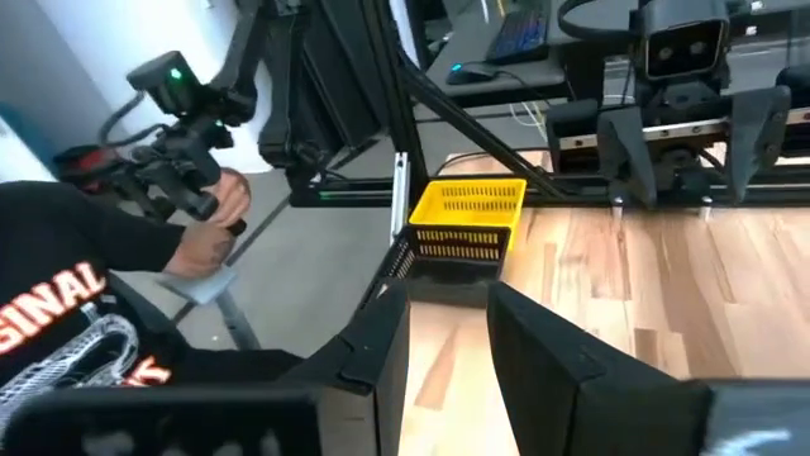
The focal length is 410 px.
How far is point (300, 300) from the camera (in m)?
1.980
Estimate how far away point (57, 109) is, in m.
2.761
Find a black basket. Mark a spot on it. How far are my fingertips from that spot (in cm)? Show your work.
Where the fingertips would meet: at (455, 301), depth ≈ 10.9 cm
Black basket: at (446, 259), depth ≈ 59.5 cm
Ahead = object depth - fingertip depth = 59.5 - 10.9 = 48.6 cm
Right of the fingertips ≈ 3.4 cm
Down from the fingertips ≈ 2.2 cm
Total distance = √(ahead² + right² + down²) = √(48.6² + 3.4² + 2.2²) = 48.8 cm
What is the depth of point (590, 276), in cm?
52.1
